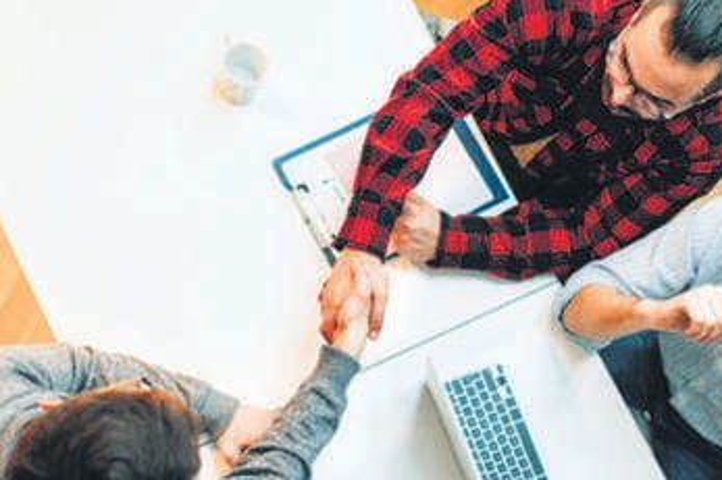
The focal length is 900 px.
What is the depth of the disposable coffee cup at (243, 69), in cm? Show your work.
Edges: (251, 43), (228, 104)
Physical span ~ 10.6 cm
Apparent span = sqrt((251 - 228)**2 + (104 - 43)**2) = 65 px
Depth = focal length * physical span / apparent span = 900 * 10.6 / 65 = 146.8 cm
